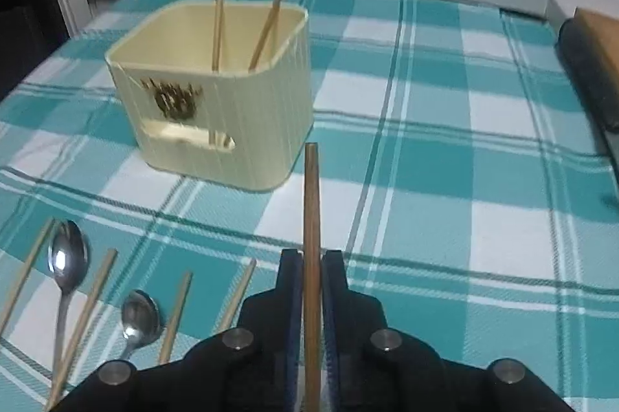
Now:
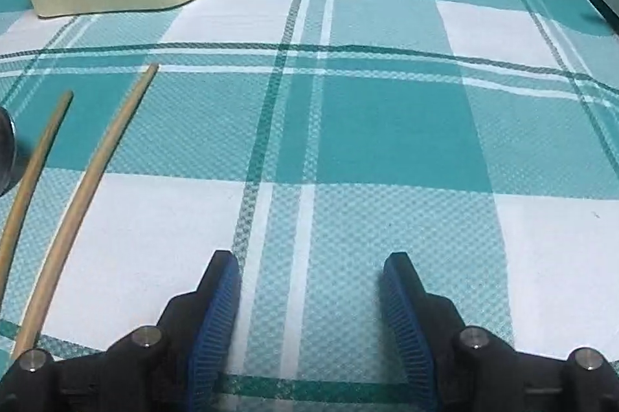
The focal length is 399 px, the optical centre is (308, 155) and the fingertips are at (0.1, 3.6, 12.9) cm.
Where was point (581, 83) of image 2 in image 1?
[566, 292]
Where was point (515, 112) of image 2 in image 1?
[498, 327]
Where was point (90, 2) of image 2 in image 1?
[195, 171]
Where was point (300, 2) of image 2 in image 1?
[365, 203]
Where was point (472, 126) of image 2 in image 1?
[462, 340]
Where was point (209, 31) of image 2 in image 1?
[293, 229]
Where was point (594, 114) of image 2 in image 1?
[563, 325]
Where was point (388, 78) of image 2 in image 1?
[414, 294]
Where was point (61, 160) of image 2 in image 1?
[189, 329]
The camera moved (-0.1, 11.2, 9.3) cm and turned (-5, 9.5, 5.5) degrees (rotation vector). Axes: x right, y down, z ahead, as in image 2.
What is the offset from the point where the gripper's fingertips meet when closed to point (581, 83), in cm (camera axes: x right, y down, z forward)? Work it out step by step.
Same point in image 1: (566, 292)
Lens distortion: too large to triangulate
Depth by eye ≈ 20.4 cm
Right of the camera ≈ 17.1 cm
Down from the camera ≈ -4.5 cm
Offset = (right, down, depth) - fingertips = (17.1, -4.5, 20.4) - (0.1, 3.6, 12.9) = (17.0, -8.1, 7.5) cm
Would closing now pinch that exact spot? no
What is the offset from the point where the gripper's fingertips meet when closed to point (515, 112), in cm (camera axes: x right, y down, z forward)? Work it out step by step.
Same point in image 1: (498, 327)
Lens distortion: too large to triangulate
Depth by eye ≈ 18.5 cm
Right of the camera ≈ 10.7 cm
Down from the camera ≈ -2.2 cm
Offset = (right, down, depth) - fingertips = (10.7, -2.2, 18.5) - (0.1, 3.6, 12.9) = (10.6, -5.8, 5.6) cm
Would closing now pinch that exact spot? no
